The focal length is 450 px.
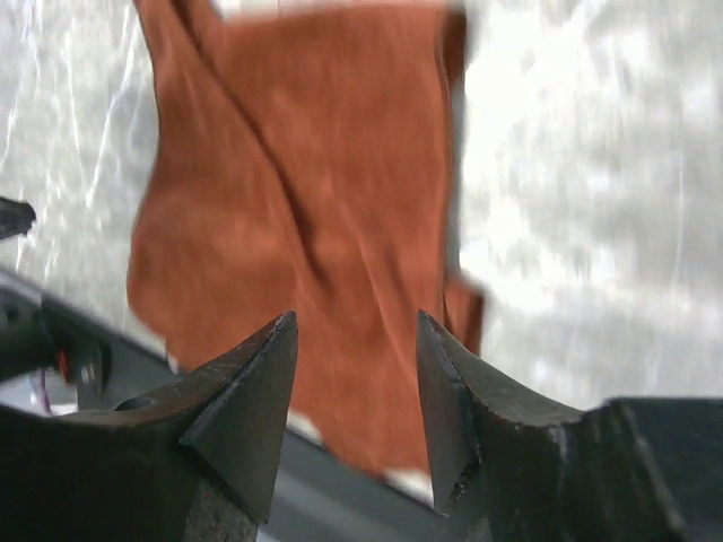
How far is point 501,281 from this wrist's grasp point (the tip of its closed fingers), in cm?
14.5

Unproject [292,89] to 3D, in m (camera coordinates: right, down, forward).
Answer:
(-0.053, -0.121, 0.298)

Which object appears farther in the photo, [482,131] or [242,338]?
[242,338]

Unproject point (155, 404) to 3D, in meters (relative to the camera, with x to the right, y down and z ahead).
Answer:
(-0.036, 0.023, 0.074)

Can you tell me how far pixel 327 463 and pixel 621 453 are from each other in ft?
1.182

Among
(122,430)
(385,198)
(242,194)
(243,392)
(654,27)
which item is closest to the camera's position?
(122,430)

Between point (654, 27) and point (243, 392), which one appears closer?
point (243, 392)

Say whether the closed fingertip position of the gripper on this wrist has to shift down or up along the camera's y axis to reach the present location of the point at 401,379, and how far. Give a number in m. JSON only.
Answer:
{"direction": "down", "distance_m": 0.056}

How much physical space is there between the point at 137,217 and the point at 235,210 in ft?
0.380

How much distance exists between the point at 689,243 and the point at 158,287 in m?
0.387

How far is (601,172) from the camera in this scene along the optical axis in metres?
0.231

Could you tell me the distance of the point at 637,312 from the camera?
0.238 m

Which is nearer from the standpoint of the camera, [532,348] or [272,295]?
[532,348]

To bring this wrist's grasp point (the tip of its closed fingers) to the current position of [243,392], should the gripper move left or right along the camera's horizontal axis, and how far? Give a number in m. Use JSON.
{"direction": "left", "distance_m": 0.020}

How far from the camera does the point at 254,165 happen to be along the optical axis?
0.326 meters

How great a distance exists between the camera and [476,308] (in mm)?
276

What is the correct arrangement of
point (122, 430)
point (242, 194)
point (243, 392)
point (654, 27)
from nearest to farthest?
1. point (122, 430)
2. point (243, 392)
3. point (654, 27)
4. point (242, 194)

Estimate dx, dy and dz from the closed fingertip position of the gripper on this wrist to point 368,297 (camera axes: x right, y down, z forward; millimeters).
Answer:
(4, 1, 154)

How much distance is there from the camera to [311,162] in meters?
0.304

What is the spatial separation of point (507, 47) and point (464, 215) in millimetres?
93

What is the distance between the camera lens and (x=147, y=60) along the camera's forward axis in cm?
35.3

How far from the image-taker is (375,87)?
0.272 m

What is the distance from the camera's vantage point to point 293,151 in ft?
1.013

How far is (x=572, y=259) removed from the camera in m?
0.247

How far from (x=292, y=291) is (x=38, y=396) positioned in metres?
0.426

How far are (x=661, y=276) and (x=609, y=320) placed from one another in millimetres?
35

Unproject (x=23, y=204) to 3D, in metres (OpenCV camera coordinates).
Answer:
(-0.250, -0.046, 0.315)
